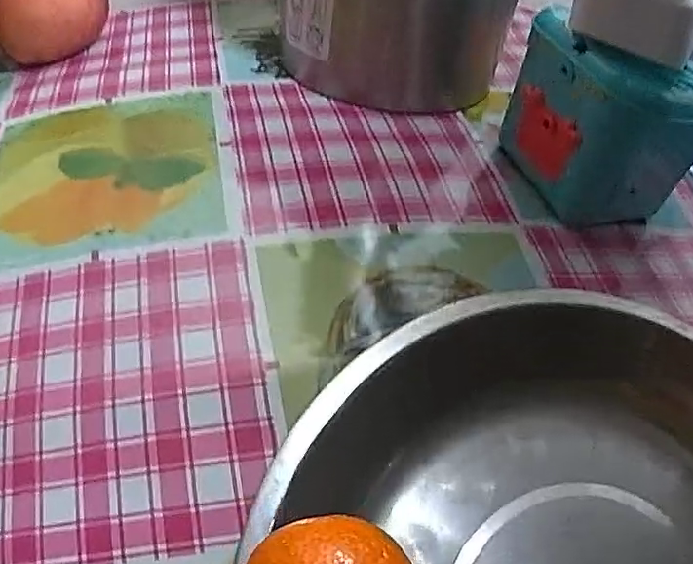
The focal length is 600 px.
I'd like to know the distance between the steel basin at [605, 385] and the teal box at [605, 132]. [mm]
104 millimetres
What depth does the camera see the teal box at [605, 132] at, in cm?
22.7 centimetres
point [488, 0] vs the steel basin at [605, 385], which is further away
point [488, 0]
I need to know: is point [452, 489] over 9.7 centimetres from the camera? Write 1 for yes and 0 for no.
1
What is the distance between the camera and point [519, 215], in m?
0.270 metres
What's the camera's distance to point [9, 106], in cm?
29.6 centimetres
